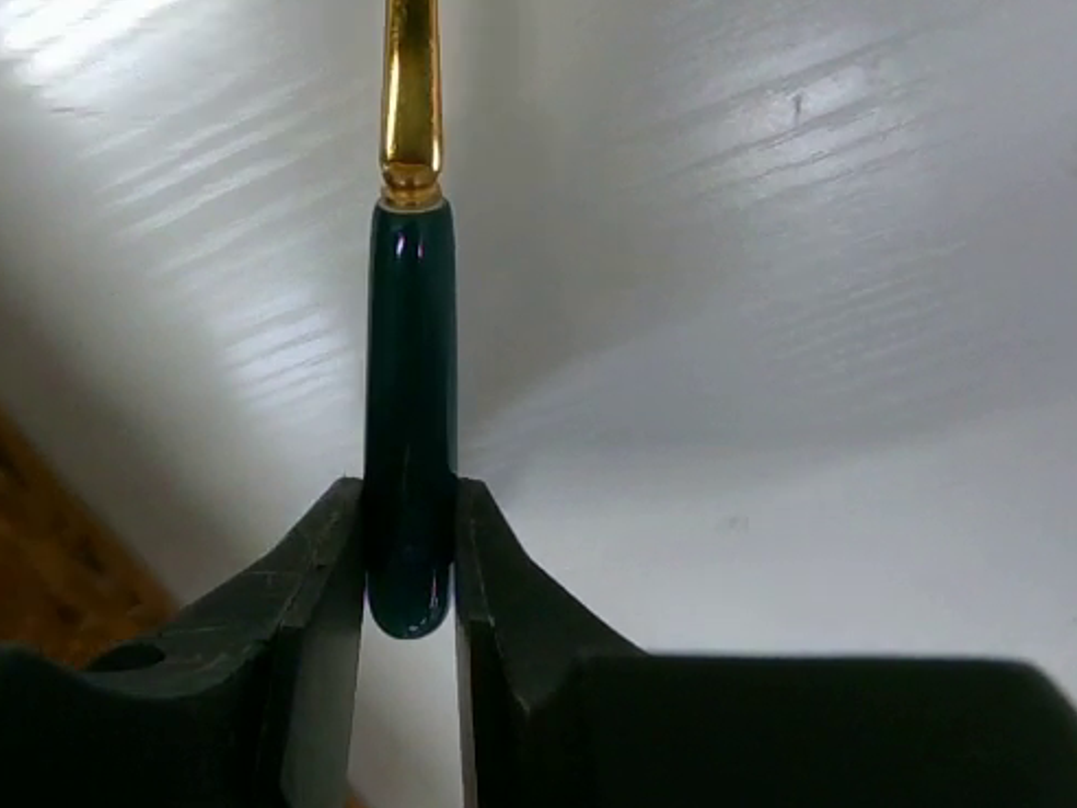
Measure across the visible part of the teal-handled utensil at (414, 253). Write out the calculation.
True span ≈ 1.1 cm
Endpoints: (373, 252), (454, 255)
Apparent span = √((454 - 373)² + (255 - 252)²) = 81 px
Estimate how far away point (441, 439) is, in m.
0.130
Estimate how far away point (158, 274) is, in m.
0.142
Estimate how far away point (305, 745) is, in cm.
7.6
